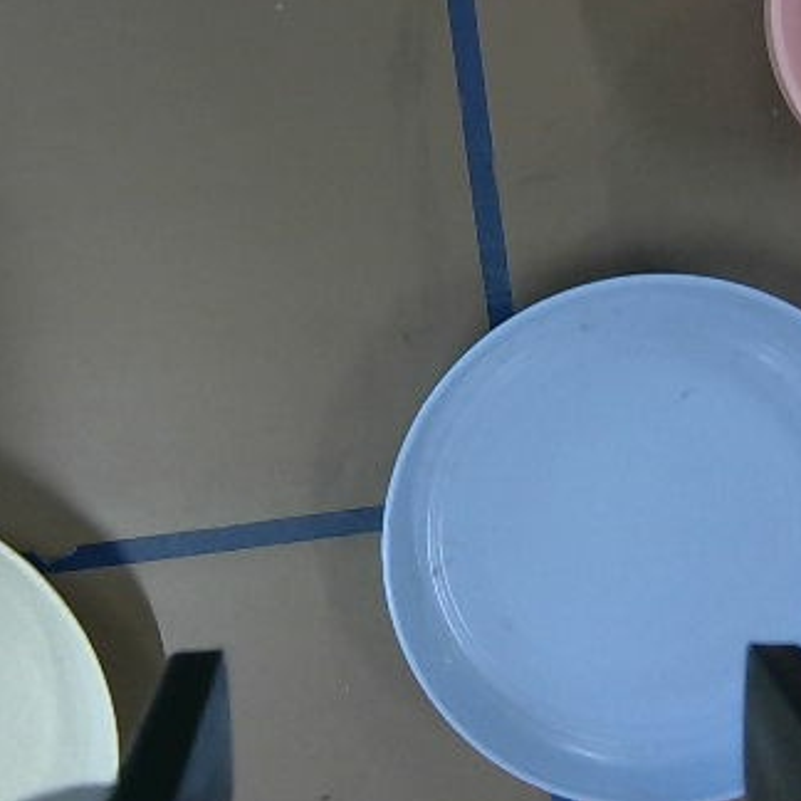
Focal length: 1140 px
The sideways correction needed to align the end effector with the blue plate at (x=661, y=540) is 9.2 centimeters to the right.
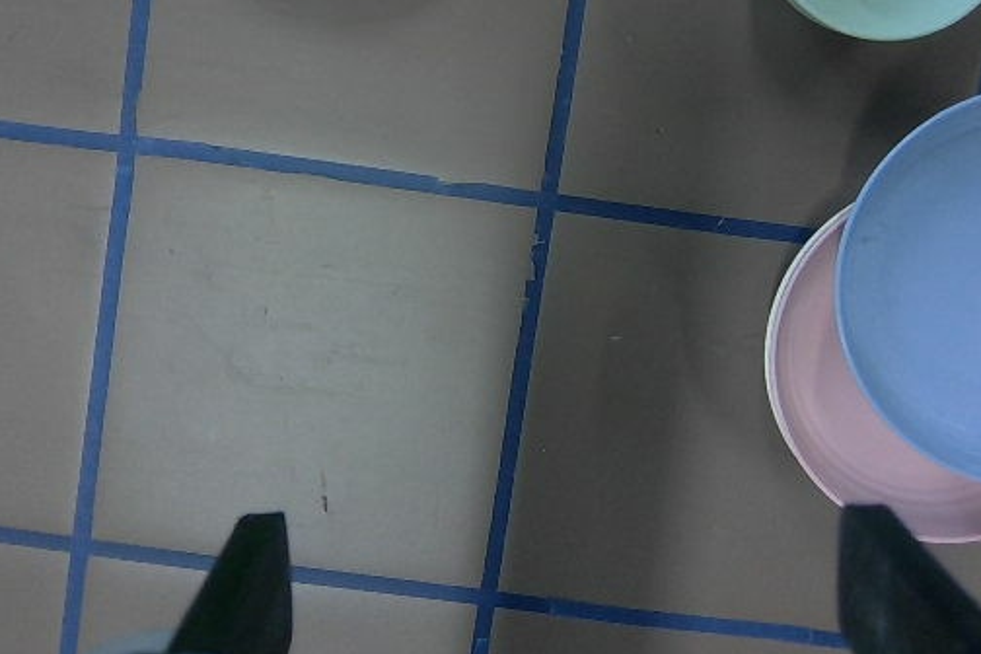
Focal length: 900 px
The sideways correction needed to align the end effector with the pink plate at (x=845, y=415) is 19.7 centimeters to the right.
